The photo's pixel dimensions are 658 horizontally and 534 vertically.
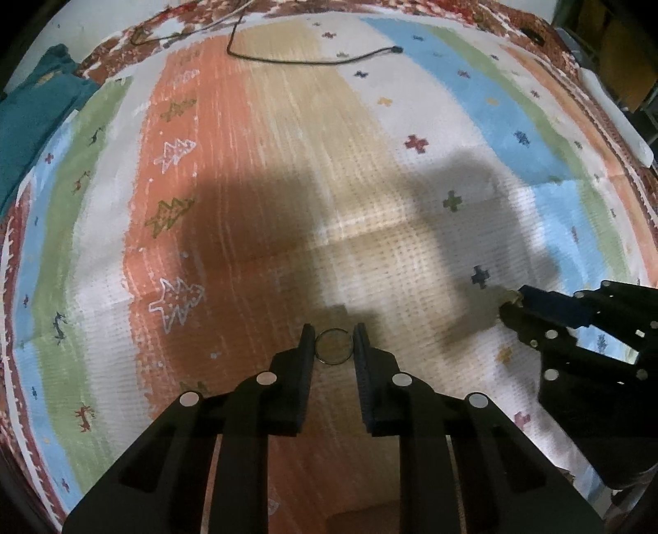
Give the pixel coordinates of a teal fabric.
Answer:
(29, 118)

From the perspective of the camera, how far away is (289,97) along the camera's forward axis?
0.186m

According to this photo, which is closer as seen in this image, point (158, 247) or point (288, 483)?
point (288, 483)

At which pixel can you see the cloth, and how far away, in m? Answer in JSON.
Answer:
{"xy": [288, 164], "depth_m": 0.165}

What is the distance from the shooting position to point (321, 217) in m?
0.153

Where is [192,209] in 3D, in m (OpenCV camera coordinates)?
(-0.097, -0.042, 0.151)

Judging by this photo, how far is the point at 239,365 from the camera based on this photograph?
127mm

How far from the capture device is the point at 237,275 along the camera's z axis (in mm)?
141

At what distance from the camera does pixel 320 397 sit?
4.97 inches

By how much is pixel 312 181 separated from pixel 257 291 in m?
0.080

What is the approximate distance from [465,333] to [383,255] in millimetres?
71

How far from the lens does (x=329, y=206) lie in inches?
6.13

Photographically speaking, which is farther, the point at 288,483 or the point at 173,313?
the point at 173,313

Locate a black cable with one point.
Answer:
(316,63)

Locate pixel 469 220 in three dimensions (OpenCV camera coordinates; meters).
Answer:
(0.095, -0.035, 0.156)

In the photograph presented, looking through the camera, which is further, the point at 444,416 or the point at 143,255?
the point at 143,255

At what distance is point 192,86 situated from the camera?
0.192m

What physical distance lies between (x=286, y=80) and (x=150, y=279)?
0.216 meters

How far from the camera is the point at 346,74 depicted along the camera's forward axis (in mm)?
200

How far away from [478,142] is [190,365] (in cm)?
27.9
